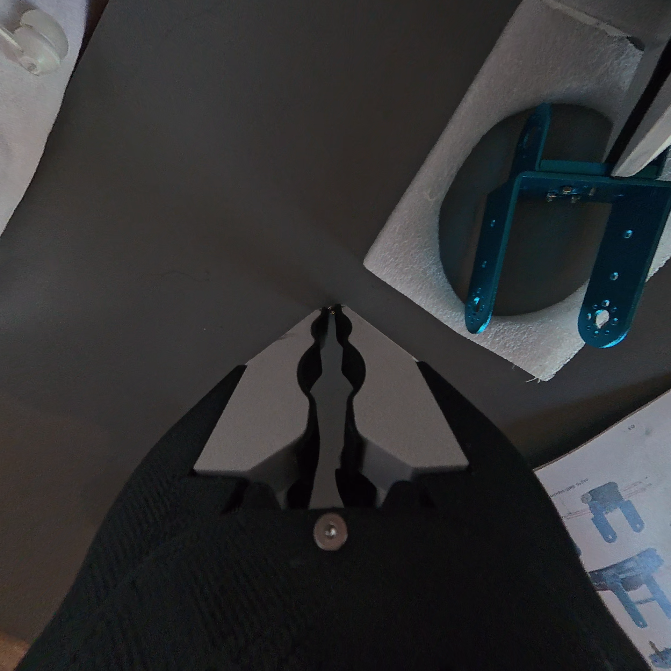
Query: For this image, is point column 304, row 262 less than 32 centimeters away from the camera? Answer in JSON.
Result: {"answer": true}
